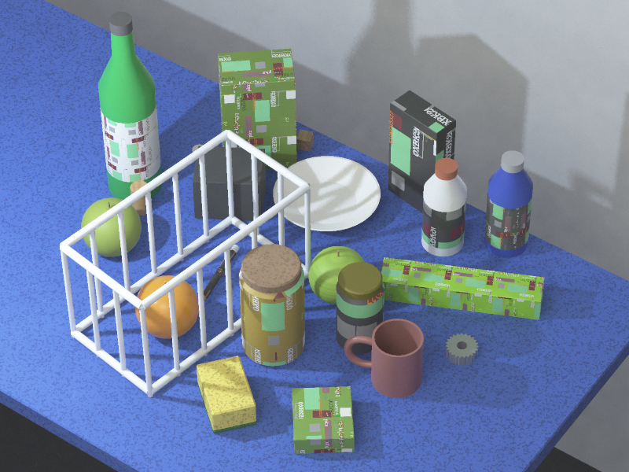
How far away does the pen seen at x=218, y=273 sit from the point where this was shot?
around 295 cm

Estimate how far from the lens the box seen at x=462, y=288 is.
around 289 cm

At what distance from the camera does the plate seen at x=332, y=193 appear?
around 306 cm

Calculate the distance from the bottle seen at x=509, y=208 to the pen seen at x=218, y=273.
around 40 cm

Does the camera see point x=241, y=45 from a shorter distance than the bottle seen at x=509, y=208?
no

